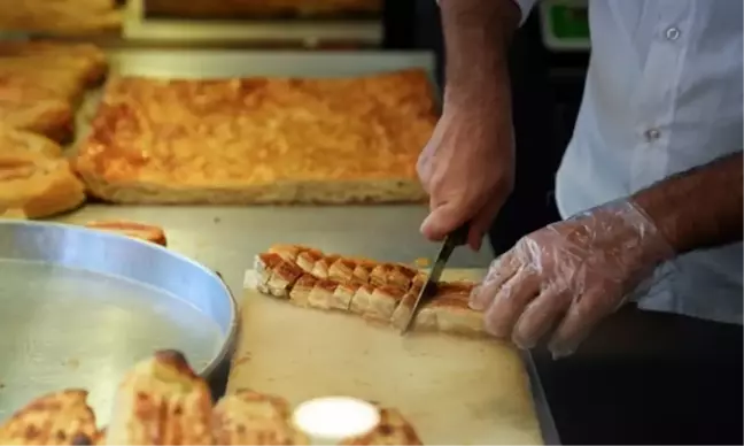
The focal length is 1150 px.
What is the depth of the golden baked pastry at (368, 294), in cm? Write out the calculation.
Opposite edges: (253, 263), (481, 316)
Actual size ≈ 25.5 cm
Apparent size = √((481 − 253)² + (316 − 263)²) = 234 px
Distance from the camera = focal length × actual size / apparent size = 1150 × 25.5 / 234 = 125.3 cm
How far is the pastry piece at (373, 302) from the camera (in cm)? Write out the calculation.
Opposite edges: (351, 300), (400, 300)
Actual size ≈ 5.2 cm
Apparent size = 400 − 351 = 49 px
Distance from the camera = focal length × actual size / apparent size = 1150 × 5.2 / 49 = 122.0 cm
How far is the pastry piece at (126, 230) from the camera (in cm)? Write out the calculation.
Opposite edges: (86, 223), (167, 243)
Actual size ≈ 10.2 cm
Apparent size = √((167 − 86)² + (243 − 223)²) = 83 px
Distance from the camera = focal length × actual size / apparent size = 1150 × 10.2 / 83 = 141.3 cm
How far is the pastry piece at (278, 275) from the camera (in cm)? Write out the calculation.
Opposite edges: (254, 263), (292, 287)
Actual size ≈ 4.9 cm
Apparent size = √((292 − 254)² + (287 − 263)²) = 45 px
Distance from the camera = focal length × actual size / apparent size = 1150 × 4.9 / 45 = 125.2 cm
